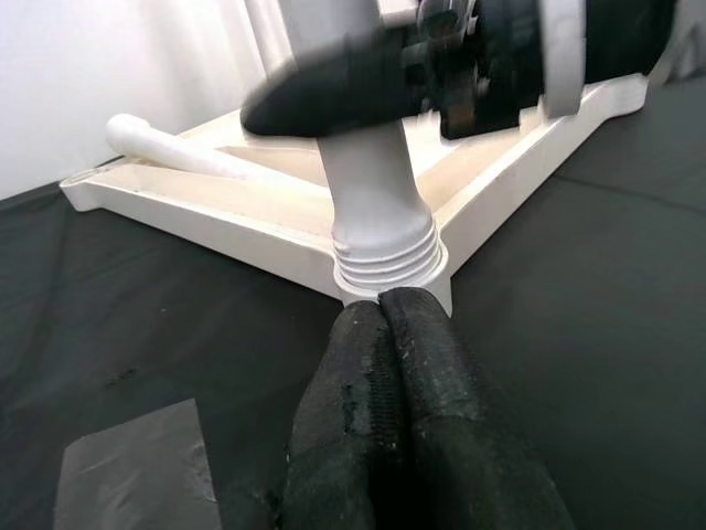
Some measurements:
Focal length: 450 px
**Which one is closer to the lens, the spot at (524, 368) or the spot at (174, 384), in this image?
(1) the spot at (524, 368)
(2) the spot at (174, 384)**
(1) the spot at (524, 368)

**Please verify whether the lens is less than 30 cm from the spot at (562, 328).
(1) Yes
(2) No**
(1) Yes

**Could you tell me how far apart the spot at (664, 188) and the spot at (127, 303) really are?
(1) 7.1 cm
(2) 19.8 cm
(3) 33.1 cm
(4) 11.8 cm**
(3) 33.1 cm

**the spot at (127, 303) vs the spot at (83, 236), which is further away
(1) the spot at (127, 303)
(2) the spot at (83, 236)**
(2) the spot at (83, 236)

